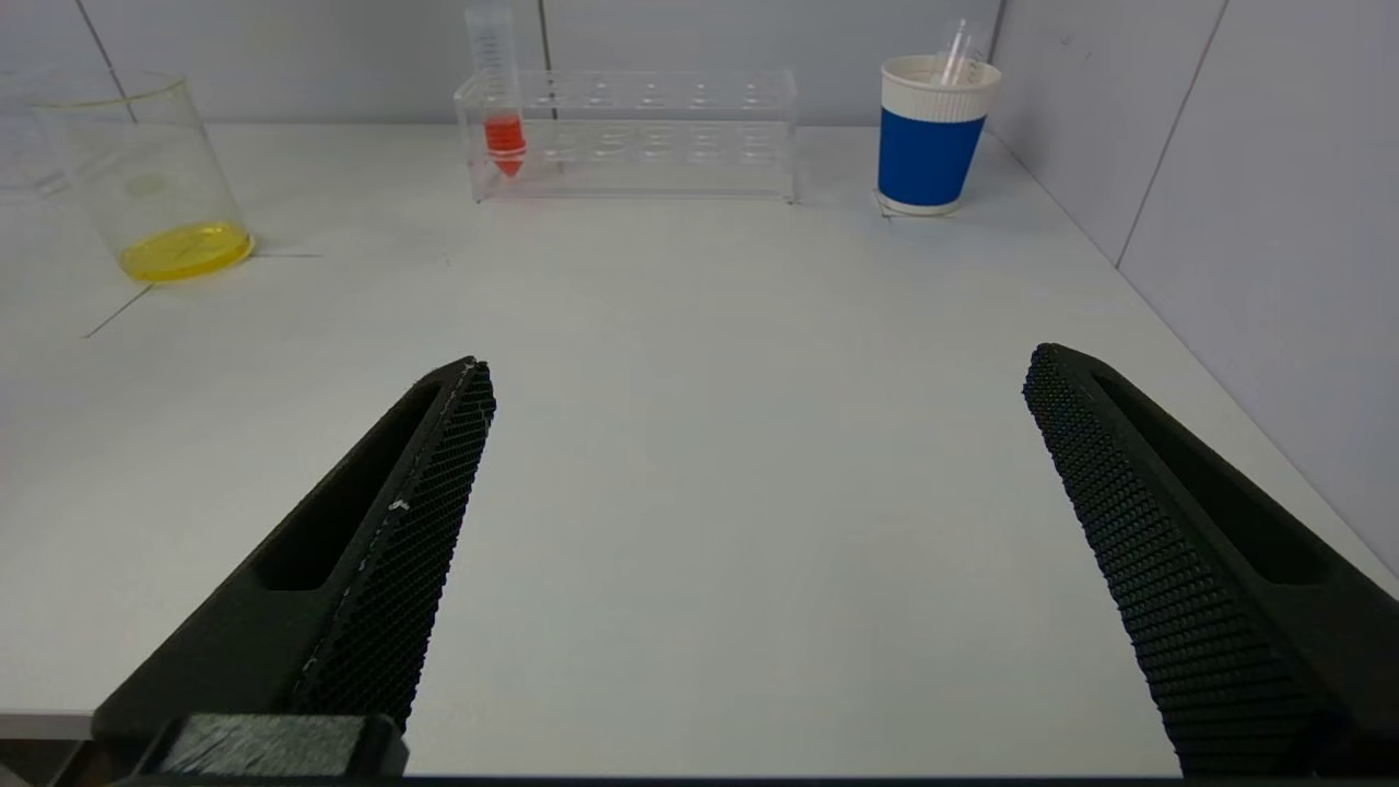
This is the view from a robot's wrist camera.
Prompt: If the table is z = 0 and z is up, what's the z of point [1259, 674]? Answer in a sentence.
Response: Relative to the table, the height of point [1259, 674] is 15.2 cm.

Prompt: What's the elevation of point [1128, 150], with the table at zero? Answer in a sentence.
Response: Relative to the table, the height of point [1128, 150] is 6.2 cm.

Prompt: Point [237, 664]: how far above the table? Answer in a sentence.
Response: Relative to the table, the height of point [237, 664] is 15.2 cm.

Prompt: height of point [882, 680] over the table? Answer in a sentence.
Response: Measured up from the table, point [882, 680] is at 0.0 cm.

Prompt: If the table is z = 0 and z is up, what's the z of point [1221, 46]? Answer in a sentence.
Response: Relative to the table, the height of point [1221, 46] is 13.1 cm.

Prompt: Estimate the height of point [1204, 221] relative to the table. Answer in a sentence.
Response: Point [1204, 221] is 5.7 cm above the table.

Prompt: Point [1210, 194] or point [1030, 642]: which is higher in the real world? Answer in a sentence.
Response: Of point [1210, 194] and point [1030, 642], point [1210, 194] is higher.

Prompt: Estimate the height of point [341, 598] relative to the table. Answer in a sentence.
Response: Point [341, 598] is 15.0 cm above the table.

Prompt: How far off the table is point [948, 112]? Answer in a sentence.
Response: Point [948, 112] is 7.6 cm above the table.

